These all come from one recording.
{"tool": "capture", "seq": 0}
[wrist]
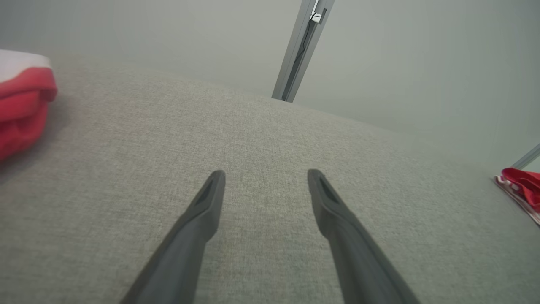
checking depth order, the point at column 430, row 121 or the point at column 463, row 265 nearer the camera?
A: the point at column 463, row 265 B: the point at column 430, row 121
A
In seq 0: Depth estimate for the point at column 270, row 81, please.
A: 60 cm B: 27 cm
A
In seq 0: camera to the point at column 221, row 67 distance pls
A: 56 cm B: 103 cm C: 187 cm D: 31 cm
A
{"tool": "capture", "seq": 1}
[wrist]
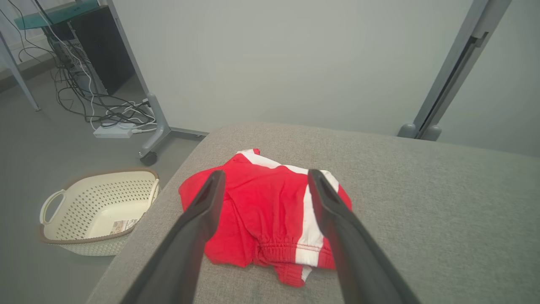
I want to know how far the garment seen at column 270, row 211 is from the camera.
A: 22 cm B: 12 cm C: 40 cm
A
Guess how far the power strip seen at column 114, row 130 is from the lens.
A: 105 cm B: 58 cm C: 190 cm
A
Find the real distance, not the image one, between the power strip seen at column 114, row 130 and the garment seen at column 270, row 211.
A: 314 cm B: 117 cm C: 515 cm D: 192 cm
B
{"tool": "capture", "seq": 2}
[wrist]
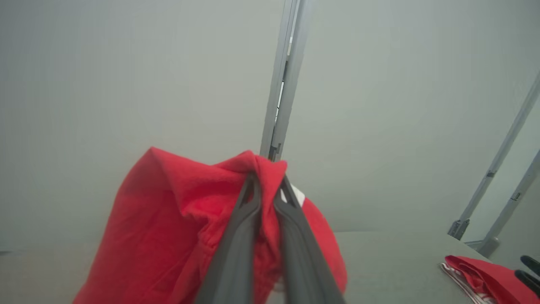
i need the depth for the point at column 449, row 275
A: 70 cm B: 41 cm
B
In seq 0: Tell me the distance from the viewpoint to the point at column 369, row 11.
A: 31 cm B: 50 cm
B
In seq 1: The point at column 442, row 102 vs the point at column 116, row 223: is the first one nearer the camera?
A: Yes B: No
A
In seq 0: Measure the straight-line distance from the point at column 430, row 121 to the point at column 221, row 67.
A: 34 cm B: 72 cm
B
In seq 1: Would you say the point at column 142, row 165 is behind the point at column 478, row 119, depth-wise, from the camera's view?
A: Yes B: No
A
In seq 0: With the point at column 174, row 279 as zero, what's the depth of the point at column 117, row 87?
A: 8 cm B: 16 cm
B
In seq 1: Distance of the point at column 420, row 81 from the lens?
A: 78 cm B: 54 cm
B
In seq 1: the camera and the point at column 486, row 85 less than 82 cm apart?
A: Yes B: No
A
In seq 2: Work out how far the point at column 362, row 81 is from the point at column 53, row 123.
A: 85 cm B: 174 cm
A
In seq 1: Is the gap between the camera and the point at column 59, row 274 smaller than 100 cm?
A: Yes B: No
A
